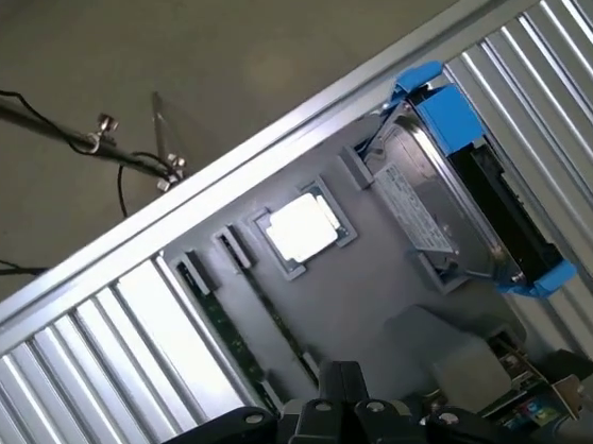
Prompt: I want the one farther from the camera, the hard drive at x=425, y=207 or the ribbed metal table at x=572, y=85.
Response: the ribbed metal table

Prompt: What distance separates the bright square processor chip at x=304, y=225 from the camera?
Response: 31.6 centimeters

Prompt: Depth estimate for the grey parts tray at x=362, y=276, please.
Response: 32.6 centimeters

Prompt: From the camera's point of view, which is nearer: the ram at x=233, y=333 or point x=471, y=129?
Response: point x=471, y=129

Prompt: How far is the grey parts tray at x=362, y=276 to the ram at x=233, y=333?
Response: 10.8 centimeters

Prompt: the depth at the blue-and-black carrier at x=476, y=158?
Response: 18.1 centimeters

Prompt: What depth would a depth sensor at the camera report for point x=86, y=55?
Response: 124.1 centimeters

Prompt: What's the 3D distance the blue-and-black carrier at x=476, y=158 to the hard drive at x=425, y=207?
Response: 5.4 centimeters

